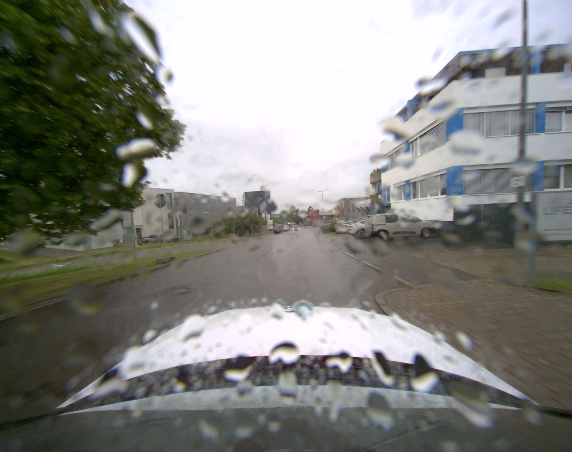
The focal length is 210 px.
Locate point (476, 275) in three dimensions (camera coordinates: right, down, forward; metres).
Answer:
(4.66, 1.24, 5.33)

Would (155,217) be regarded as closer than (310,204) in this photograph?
Yes

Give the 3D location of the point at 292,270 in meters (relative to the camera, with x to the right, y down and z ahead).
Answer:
(0.09, 1.49, 7.08)

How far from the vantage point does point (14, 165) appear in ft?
11.5

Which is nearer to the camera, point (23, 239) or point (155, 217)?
point (23, 239)

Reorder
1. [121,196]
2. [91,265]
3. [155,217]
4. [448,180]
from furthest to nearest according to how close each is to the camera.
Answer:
[155,217]
[448,180]
[91,265]
[121,196]

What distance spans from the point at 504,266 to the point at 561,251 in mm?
3919

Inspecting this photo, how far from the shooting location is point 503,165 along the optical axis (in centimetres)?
1241

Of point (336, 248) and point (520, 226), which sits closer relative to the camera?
point (520, 226)

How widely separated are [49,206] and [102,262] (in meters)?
6.80

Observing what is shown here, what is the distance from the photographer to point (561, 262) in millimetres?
6488

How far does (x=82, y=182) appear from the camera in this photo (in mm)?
5747

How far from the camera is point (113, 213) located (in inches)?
278

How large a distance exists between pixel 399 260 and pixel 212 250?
10.3m

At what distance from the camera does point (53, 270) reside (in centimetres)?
842

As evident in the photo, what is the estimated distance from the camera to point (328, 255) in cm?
1015

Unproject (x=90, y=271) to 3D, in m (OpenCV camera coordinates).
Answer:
(-7.48, 1.72, 8.04)

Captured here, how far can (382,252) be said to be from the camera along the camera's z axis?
9.57 metres

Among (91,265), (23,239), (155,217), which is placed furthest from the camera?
(155,217)

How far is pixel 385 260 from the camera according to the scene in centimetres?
778

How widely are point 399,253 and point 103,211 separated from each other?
10.9m

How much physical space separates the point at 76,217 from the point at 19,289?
2.55m

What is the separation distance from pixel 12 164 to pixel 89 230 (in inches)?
140
